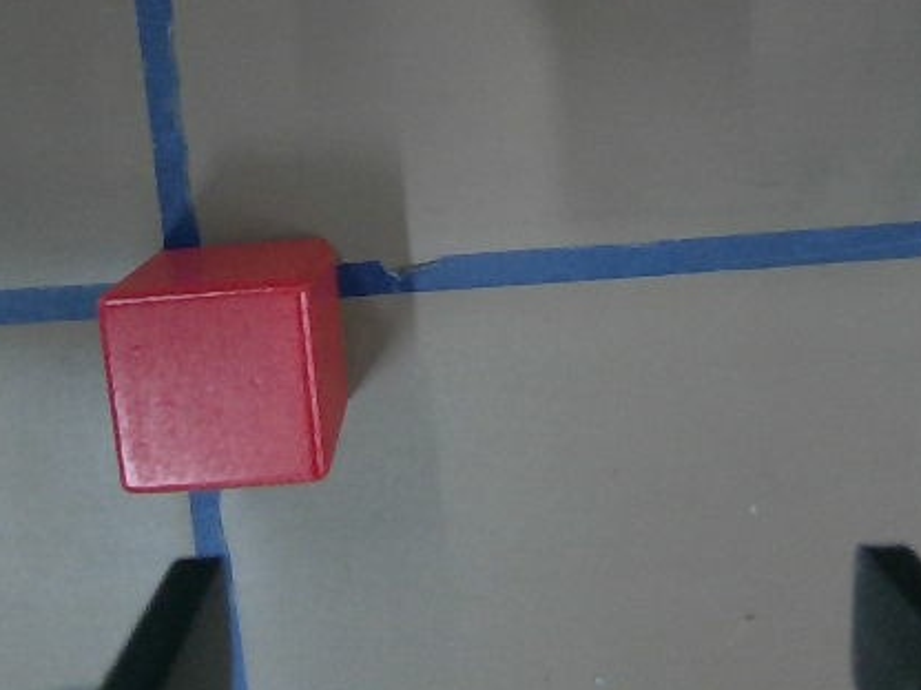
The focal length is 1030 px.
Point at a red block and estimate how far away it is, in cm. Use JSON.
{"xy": [224, 346], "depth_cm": 23.7}
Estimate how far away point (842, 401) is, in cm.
28.8
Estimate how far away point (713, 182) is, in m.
0.278
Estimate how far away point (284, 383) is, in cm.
23.8
